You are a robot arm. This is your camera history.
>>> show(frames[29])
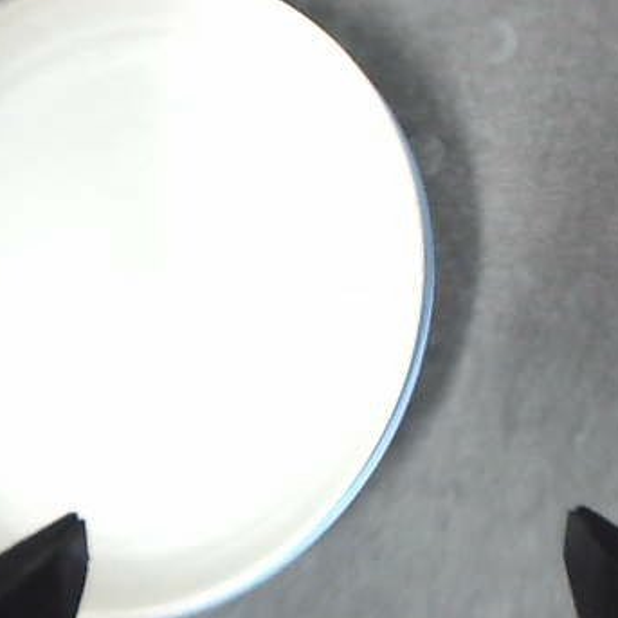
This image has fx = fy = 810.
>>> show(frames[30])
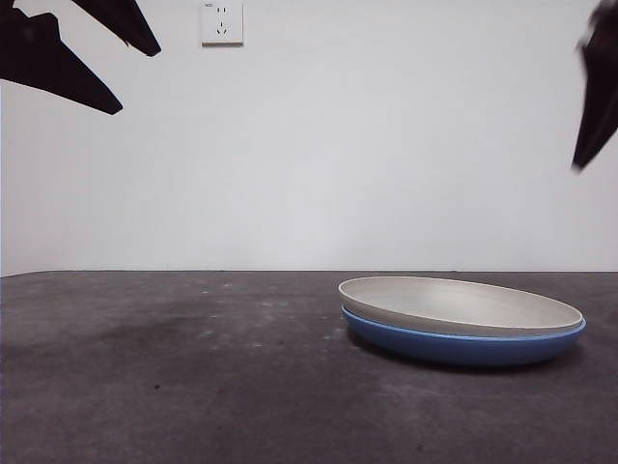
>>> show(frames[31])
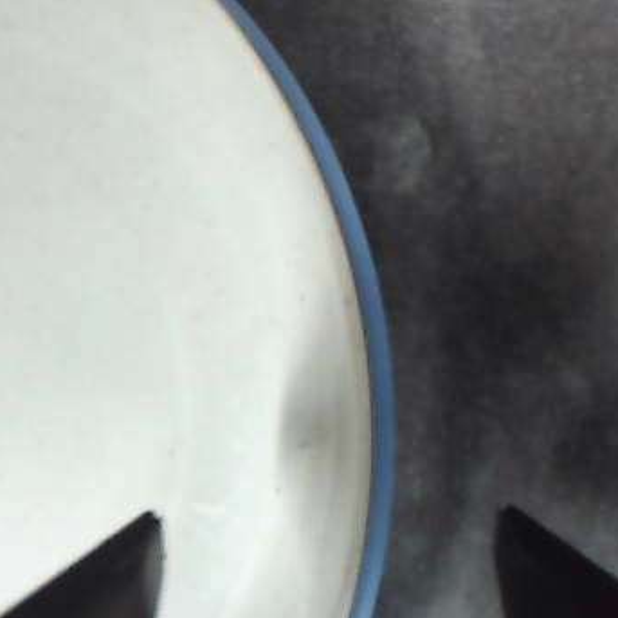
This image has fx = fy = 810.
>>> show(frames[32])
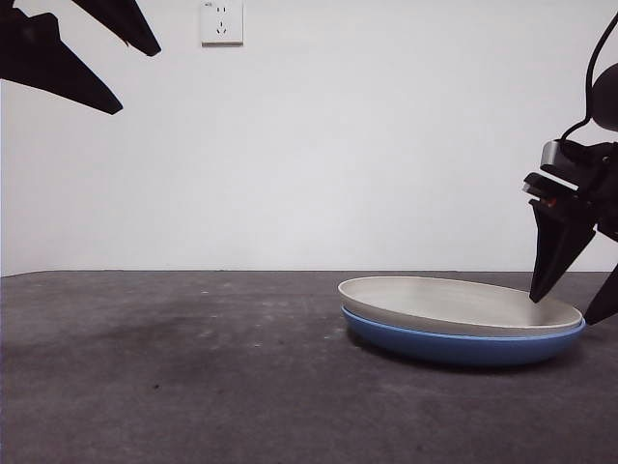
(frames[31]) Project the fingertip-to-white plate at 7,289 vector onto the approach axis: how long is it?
5.6 centimeters
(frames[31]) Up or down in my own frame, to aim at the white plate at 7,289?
Up
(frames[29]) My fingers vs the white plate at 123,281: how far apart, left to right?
Left: 7.1 centimeters
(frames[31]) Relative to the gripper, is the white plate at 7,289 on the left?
Yes
